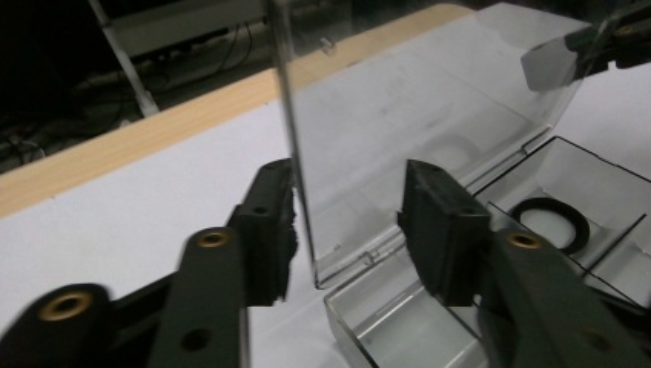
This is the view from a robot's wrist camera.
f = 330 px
(1) Is the gap between the camera and the spot at pixel x=28, y=108 smaller than 3000 mm?
(a) No
(b) Yes
Solution: b
(2) Distance from camera: which is greater, the spot at pixel x=172, y=255 or the spot at pixel x=151, y=91?
(a) the spot at pixel x=172, y=255
(b) the spot at pixel x=151, y=91
Solution: b
(3) distance from camera to the spot at pixel x=122, y=281?
(a) 427 mm
(b) 872 mm
(c) 209 mm
(d) 102 mm
Solution: c
(4) Say the depth of the spot at pixel x=396, y=339.
(a) 173 mm
(b) 84 mm
Solution: a
